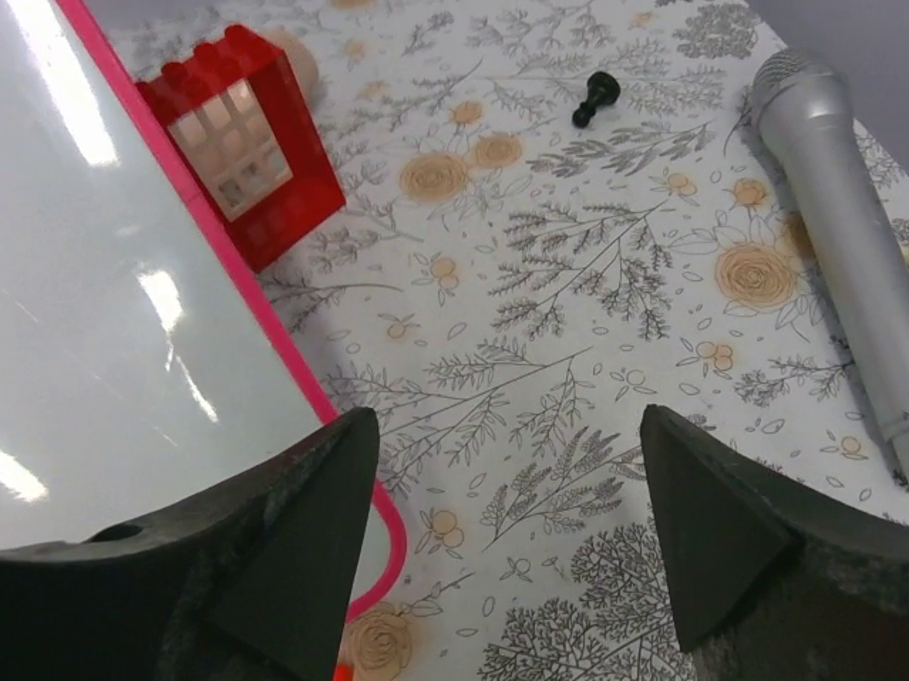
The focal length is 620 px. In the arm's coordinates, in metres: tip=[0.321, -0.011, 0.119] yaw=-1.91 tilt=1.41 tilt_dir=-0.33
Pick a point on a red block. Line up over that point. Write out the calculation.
Red block: pixel (226, 98)
Going straight down, the gripper lands at: (528, 538)
Error right in the image ≈ -0.127 m
Error up in the image ≈ 0.170 m
Image right, in the arm's axes = (cos(yaw), sin(yaw)) = (cos(-1.91), sin(-1.91)) = (-0.333, -0.943)
Image up, in the arm's axes = (-sin(yaw), cos(yaw)) = (0.943, -0.333)
Move = error right * image right + error up * image up = -0.127 * (-0.333, -0.943) + 0.170 * (0.943, -0.333) = (0.203, 0.063) m
Goal = tip + move = (0.321, -0.011) + (0.203, 0.063) = (0.524, 0.052) m
Length of the move = sqrt(0.203^2 + 0.063^2) = 0.213 m
Lined up already (within 0.02 m)? 0.213 >= 0.02, so no
